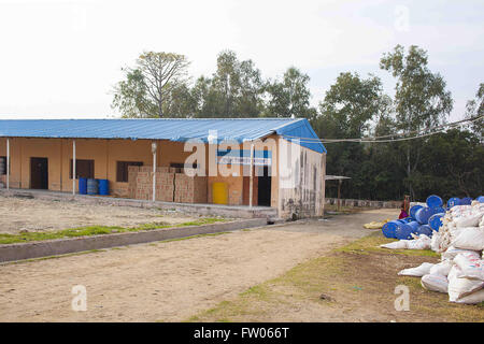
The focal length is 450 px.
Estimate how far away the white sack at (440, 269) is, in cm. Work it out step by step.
Endpoints: (430, 269), (450, 269)
True size ≈ 33.7 cm
Apparent size = 450 - 430 = 20 px
Distance from the camera = focal length × true size / apparent size = 450 × 33.7 / 20 = 758.3 cm
